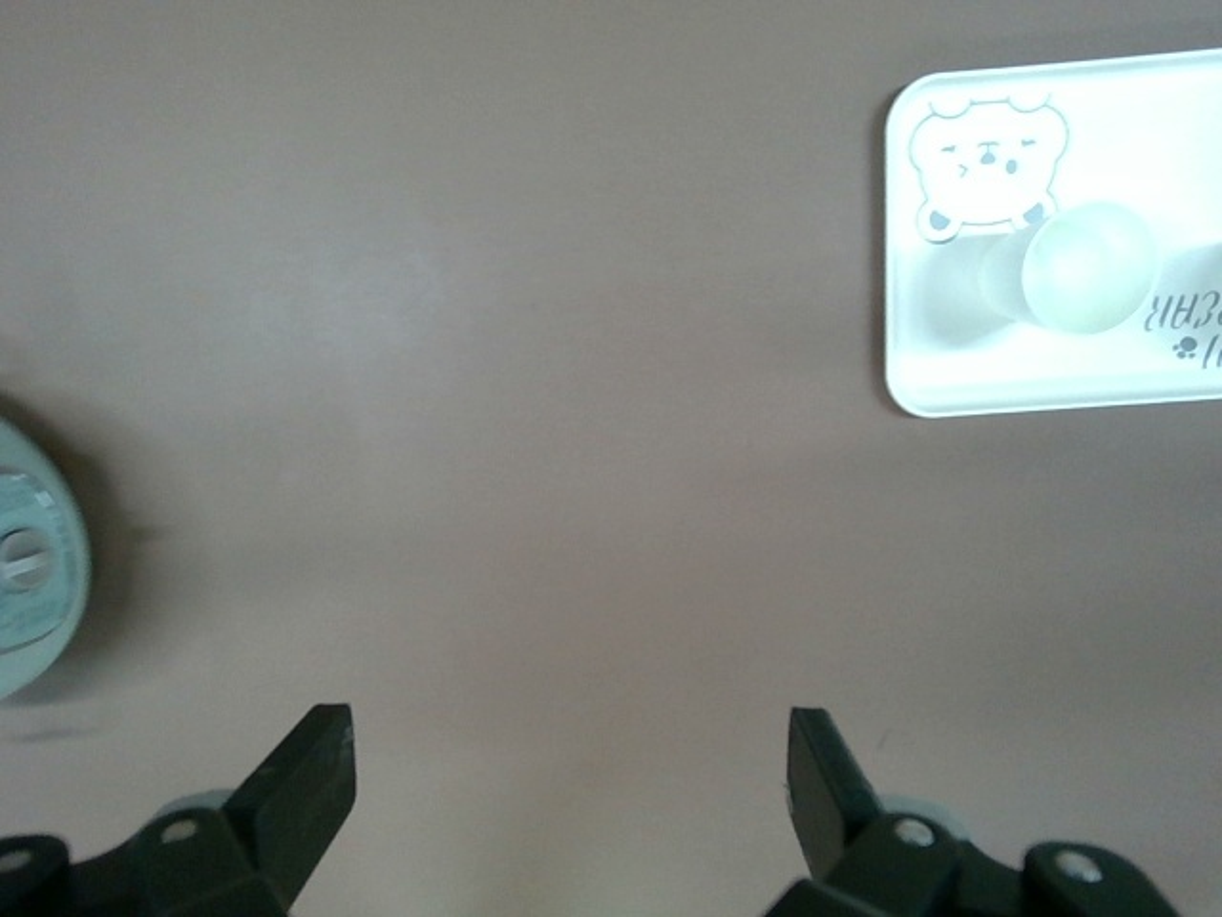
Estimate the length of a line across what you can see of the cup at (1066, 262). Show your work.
True size ≈ 7.0 cm
Edges: (1048, 220), (1095, 331)
Size in the image = √((1095 - 1048)² + (331 - 220)²) = 121 px
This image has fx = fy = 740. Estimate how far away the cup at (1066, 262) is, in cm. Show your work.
Depth = focal length · true size / size in the image = 740 · 7.0 / 121 = 42.8 cm
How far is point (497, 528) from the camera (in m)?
0.55
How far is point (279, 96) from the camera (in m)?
0.49
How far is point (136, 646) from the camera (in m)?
0.58
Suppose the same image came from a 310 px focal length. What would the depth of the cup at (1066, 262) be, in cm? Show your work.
Depth = focal length · true size / size in the image = 310 · 7.0 / 121 = 17.9 cm
